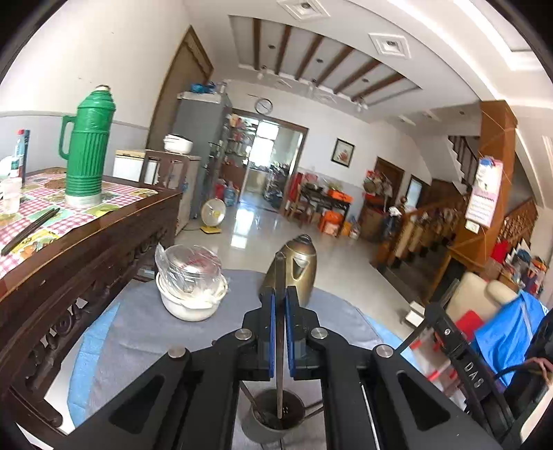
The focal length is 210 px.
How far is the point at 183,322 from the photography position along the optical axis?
456 mm

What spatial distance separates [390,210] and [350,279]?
1.223m

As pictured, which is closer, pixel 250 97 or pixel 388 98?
pixel 388 98

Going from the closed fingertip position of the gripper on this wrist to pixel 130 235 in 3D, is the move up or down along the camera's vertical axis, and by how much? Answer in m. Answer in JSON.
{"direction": "up", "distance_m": 0.039}

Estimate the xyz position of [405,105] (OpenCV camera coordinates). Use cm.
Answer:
(216.6, -219.6, 253.9)

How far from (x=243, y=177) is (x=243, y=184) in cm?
14.5

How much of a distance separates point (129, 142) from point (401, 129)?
5.487 m

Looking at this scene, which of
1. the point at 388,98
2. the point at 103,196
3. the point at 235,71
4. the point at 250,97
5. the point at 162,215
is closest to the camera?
the point at 103,196

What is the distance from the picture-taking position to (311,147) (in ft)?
14.309

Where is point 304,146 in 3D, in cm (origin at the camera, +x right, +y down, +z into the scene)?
(62.8, -199.7, 434.5)

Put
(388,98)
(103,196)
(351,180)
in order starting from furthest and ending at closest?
(351,180)
(388,98)
(103,196)

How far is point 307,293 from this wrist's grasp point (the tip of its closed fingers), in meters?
0.511

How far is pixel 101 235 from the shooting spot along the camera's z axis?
0.344m

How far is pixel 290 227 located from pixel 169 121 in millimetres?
2738

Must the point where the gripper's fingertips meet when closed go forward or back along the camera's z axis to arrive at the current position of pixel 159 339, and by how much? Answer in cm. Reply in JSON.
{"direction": "forward", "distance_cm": 25.1}

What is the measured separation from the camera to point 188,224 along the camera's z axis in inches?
104.42

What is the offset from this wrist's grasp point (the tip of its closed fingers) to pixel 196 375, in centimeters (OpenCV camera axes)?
(-2.9, 1.5, -6.9)

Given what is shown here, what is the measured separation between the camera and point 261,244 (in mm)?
2733

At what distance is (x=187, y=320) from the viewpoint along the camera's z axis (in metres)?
0.459

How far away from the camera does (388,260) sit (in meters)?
3.000

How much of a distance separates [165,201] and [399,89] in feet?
11.309

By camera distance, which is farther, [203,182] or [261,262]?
[203,182]

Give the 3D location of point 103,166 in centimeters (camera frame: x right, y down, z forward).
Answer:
(-49.1, -20.1, 42.8)

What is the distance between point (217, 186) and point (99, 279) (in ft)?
12.463

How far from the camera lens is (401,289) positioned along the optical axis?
7.993 ft

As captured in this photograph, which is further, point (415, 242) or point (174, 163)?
point (415, 242)

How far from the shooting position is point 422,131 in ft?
11.790
